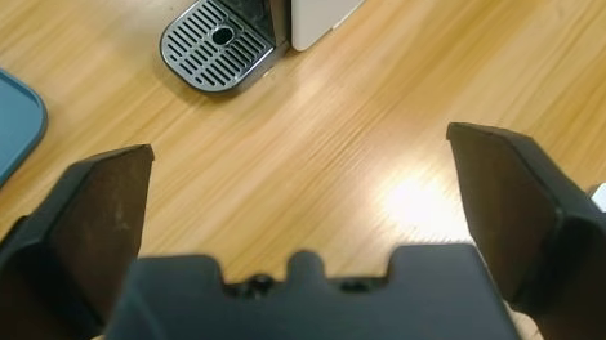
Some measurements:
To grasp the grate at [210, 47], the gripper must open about 0.083 meters.
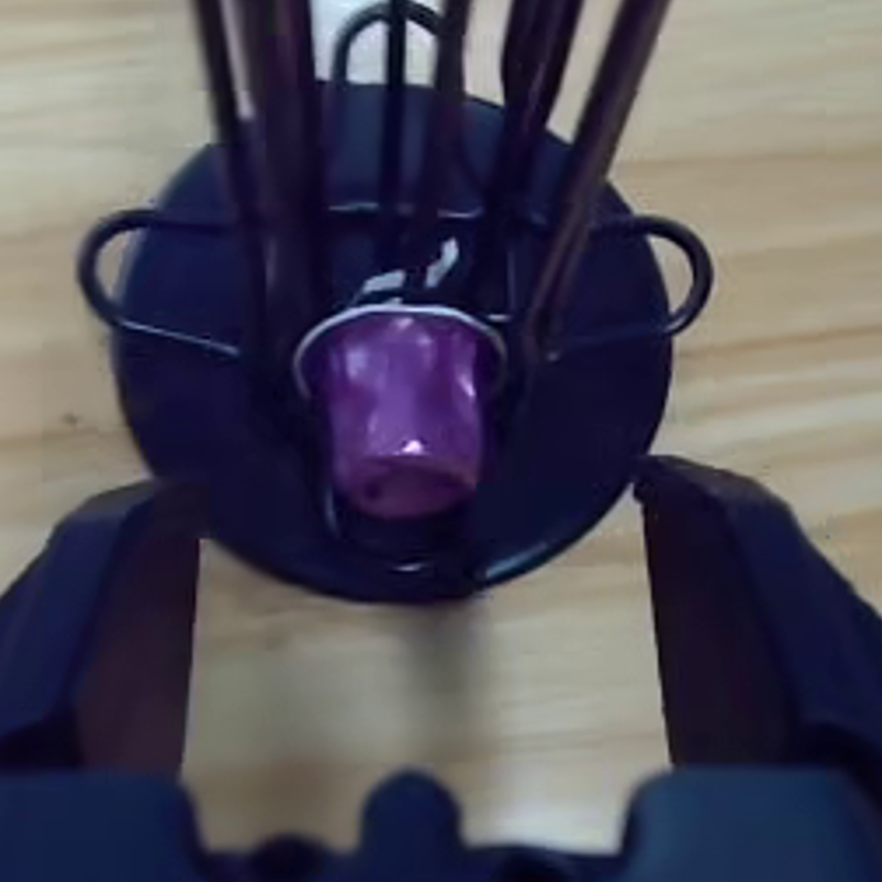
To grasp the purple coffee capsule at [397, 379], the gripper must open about 0.026 meters.
